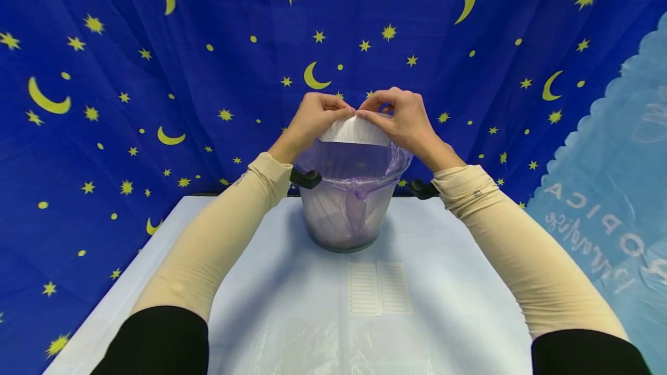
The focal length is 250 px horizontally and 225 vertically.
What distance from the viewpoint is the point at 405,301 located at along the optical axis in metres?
0.55

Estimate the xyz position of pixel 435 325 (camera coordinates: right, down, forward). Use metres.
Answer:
(0.205, 0.314, 0.505)

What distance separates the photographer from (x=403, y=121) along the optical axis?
0.37m

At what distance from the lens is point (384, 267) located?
2.012 ft

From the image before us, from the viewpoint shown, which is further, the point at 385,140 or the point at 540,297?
the point at 385,140

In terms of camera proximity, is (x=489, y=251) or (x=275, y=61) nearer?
(x=489, y=251)

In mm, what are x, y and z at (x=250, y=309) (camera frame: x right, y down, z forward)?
(-182, 289, 525)

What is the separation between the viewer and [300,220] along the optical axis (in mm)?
743

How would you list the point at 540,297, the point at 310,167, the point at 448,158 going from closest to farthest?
1. the point at 540,297
2. the point at 448,158
3. the point at 310,167

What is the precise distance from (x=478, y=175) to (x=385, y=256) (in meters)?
0.39

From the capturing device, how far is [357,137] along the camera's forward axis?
0.45 meters

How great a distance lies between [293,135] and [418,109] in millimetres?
192

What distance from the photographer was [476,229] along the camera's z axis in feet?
1.07

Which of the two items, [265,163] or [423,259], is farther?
[423,259]

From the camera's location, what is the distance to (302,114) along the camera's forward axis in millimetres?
395

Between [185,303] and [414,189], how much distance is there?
0.35 meters

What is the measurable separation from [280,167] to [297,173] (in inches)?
1.51

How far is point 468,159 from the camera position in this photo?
2.711 feet

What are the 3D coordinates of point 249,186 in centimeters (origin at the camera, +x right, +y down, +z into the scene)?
(-11.8, -0.1, 33.9)

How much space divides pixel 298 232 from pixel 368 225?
8.36 inches

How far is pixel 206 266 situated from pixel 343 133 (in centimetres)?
30.7

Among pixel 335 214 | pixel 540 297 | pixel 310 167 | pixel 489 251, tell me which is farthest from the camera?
pixel 310 167

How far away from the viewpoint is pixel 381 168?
0.67 meters
